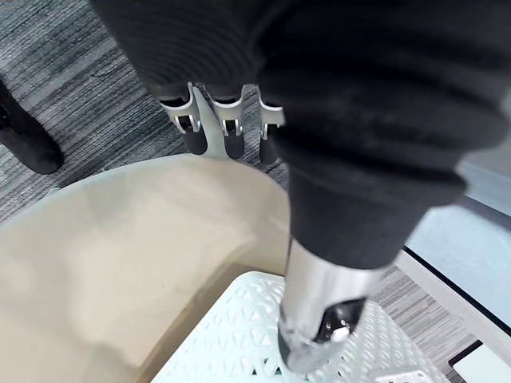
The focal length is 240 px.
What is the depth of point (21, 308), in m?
0.167
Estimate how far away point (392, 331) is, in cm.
22.1
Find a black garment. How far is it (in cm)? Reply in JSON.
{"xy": [24, 136], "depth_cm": 42.7}
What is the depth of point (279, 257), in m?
0.214
